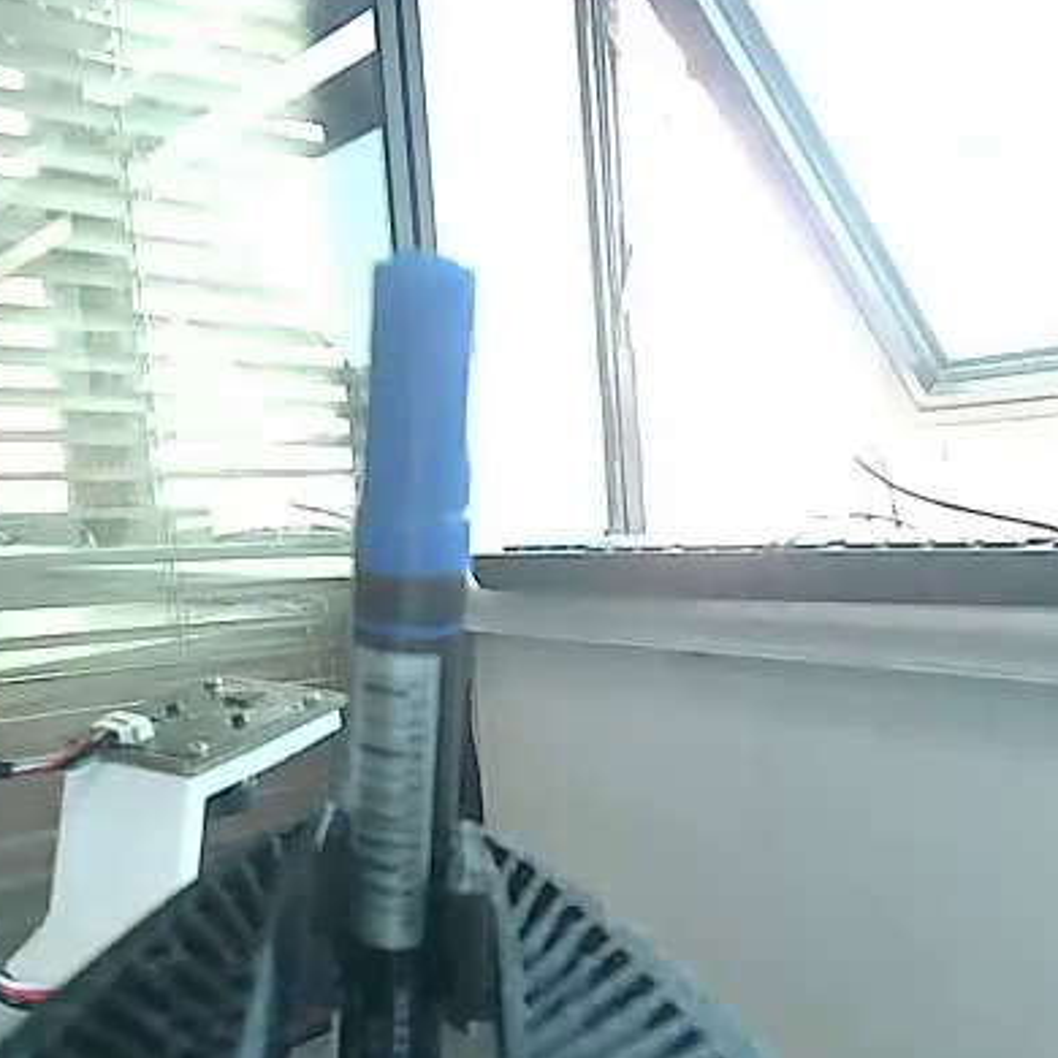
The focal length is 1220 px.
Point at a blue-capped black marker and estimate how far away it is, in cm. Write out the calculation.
Pixel: (410, 573)
Endpoints: (348, 756), (456, 762)
Apparent size = √((456 − 348)² + (762 − 756)²) = 108 px
Real size ≈ 1.1 cm
Distance from the camera = focal length × real size ÷ apparent size = 1220 × 1.1 ÷ 108 = 12.4 cm
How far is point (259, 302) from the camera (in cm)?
76.2
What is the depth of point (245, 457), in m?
0.758
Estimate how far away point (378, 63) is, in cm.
76.9
